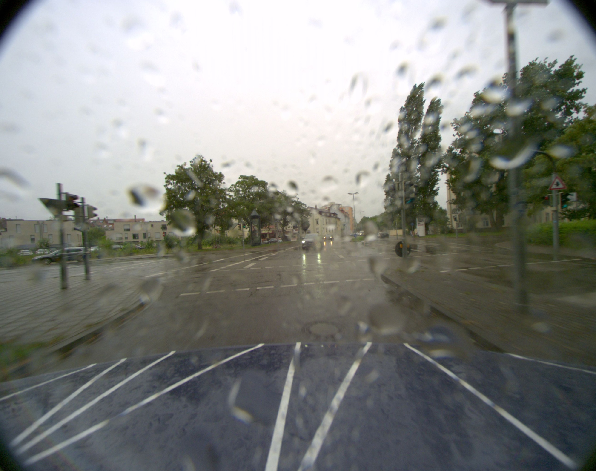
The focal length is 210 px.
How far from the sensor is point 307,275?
8.55 meters

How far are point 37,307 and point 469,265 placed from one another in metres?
14.7

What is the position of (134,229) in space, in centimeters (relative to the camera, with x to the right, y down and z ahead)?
(-5823, -303, 7412)

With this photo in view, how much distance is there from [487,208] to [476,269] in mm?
36600

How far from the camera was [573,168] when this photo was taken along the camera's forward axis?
53.4 ft

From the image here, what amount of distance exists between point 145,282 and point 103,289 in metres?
1.57

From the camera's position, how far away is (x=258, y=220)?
2980cm

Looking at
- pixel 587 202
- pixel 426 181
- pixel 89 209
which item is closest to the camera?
pixel 89 209

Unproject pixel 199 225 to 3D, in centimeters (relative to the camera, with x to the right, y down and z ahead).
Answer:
(-1297, -156, 2726)

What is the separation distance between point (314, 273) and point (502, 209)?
147ft

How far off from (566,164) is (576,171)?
32.8 inches

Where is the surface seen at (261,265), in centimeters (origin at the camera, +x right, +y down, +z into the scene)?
(-210, 154, 1157)

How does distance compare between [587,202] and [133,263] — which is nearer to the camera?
[133,263]

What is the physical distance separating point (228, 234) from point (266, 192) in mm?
30717

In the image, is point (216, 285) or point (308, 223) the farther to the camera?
point (308, 223)

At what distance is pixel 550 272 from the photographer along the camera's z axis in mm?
7111

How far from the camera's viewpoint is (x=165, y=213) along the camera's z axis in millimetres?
27132

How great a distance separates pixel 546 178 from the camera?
58.4ft

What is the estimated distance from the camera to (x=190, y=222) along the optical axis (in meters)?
27.1

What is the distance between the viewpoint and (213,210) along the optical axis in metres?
26.4

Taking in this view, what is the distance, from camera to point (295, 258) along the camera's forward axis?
1417 cm

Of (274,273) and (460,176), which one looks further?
(460,176)

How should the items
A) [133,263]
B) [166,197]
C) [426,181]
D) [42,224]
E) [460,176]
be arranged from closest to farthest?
[133,263]
[166,197]
[460,176]
[426,181]
[42,224]
